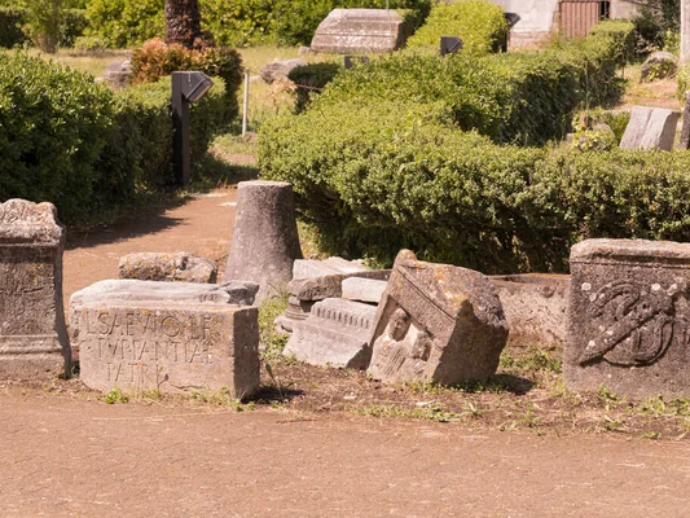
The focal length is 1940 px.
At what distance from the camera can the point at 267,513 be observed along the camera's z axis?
8179 millimetres

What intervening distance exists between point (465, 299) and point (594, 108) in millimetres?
21353

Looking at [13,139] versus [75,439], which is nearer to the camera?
[75,439]

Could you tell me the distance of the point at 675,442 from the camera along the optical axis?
9768mm

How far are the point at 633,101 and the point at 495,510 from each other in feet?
89.7

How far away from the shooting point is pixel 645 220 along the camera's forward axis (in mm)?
12966

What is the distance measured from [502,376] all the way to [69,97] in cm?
1013

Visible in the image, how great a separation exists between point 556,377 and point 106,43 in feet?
129

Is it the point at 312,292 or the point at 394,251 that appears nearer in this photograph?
the point at 312,292

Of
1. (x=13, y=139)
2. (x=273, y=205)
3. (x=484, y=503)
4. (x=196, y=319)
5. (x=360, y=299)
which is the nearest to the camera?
(x=484, y=503)

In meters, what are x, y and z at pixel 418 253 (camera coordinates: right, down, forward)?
(0.59, -0.05, 15.63)

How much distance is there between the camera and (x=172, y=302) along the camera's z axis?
1125cm

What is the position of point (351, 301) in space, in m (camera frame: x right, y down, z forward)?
(0.04, 0.28, 13.12)

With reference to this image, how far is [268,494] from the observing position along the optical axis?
8546 mm

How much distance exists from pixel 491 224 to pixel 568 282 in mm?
2112

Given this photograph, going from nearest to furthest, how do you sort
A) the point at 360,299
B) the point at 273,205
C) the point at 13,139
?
the point at 360,299, the point at 273,205, the point at 13,139

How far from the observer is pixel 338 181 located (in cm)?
1562

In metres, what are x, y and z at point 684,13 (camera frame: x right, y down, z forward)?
(5.95, -4.30, 34.01)

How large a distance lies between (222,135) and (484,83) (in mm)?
9977

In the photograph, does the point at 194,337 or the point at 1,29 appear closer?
the point at 194,337

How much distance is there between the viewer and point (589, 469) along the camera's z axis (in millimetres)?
9053

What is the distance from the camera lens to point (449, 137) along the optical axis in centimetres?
1528

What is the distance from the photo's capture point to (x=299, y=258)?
15.9 meters
